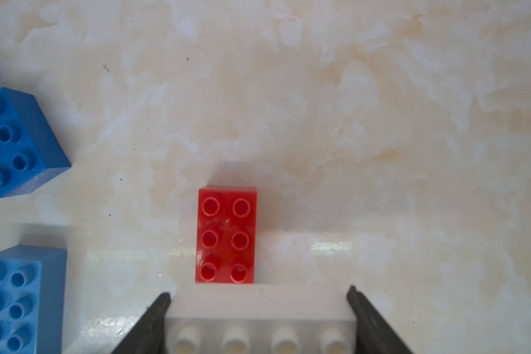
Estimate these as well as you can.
Give the horizontal offset in the image from the fingertips to the red brick at (226, 236). Give it in mm. Answer in a sentence.

The lateral shift required before the jaws line up with the red brick at (226, 236) is 19 millimeters to the left.

Robot, how far forward along the gripper's axis is the red brick at (226, 236) from your fingertips? Give it in mm. Answer in a sentence.

Only counting the approach direction, the red brick at (226, 236) is forward of the fingertip plane by 44 millimeters.

How far is the white lego brick at (260, 342) from my fingertips? Give it in mm. Answer in a sentence.

The separation between the fingertips and the white lego brick at (260, 342) measures 21 millimeters.

